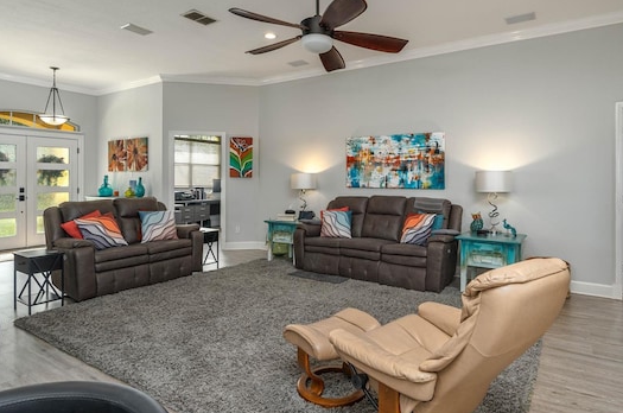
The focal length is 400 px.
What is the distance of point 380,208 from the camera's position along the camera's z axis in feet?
17.8

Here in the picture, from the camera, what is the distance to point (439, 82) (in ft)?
17.1

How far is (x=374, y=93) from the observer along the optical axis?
5774 mm

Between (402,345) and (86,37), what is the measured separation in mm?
5238

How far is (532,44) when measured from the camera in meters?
4.55

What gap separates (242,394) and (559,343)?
2390mm

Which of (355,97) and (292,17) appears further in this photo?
(355,97)

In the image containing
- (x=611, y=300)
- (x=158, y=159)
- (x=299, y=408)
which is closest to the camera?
(x=299, y=408)

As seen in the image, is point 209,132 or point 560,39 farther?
point 209,132

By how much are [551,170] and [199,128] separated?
530cm

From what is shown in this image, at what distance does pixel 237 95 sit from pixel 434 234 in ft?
14.0

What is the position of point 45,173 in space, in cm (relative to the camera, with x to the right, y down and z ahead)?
(-484, -60, 745)

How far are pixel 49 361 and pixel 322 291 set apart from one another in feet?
8.21

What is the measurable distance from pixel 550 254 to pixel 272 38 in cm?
416

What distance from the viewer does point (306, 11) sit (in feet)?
13.6

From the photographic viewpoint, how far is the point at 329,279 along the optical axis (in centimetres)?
498

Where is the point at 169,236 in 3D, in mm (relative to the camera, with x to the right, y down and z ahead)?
(-1747, 366, 5028)

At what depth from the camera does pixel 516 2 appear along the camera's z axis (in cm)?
386

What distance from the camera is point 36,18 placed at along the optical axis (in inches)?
175

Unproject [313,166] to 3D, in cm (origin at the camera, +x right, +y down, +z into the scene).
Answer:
(4, -64, 648)

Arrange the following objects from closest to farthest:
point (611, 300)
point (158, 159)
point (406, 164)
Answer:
point (611, 300) < point (406, 164) < point (158, 159)

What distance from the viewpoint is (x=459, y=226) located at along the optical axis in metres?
4.88

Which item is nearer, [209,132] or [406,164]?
[406,164]
